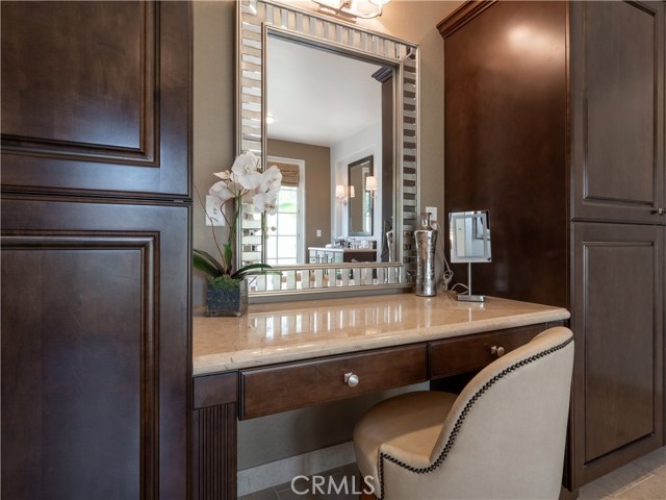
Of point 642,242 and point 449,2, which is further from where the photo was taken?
point 449,2

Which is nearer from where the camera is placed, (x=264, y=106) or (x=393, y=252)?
(x=264, y=106)

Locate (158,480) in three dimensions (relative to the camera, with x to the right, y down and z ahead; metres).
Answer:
(-0.35, 0.47, 0.71)

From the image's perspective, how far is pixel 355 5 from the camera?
1.63 m

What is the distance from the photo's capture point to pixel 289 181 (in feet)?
5.08

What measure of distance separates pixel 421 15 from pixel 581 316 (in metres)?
1.64

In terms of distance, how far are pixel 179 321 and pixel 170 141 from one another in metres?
0.37

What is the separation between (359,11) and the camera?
1.65 metres

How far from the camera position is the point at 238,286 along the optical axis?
123cm

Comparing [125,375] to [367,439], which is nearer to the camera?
[125,375]

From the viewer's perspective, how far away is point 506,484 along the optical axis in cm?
84

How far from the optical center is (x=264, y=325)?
1.11 m

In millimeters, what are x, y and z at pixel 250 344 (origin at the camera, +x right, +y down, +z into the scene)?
(-211, 241, 899)

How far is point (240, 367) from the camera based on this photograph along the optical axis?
2.71ft

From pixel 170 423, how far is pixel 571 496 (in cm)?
157

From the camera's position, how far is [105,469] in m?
0.68

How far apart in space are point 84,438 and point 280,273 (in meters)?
0.89

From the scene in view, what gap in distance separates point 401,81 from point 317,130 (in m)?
0.53

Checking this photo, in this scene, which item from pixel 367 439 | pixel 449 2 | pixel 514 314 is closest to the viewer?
pixel 367 439

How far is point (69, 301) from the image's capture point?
0.64m

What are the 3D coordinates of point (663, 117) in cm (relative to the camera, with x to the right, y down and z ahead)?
(152, -61, 162)

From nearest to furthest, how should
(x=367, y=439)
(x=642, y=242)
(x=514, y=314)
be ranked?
(x=367, y=439) < (x=514, y=314) < (x=642, y=242)

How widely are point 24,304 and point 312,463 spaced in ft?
4.56
